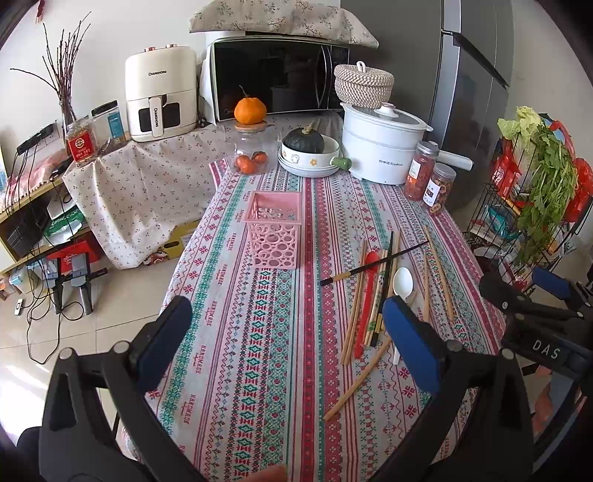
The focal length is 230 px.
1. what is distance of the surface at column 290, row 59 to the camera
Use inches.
It's about 20.7 in away.
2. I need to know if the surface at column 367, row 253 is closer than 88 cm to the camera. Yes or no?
Yes.
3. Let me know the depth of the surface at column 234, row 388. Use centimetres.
Looks like 21.5 cm.
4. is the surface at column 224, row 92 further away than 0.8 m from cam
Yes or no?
No.
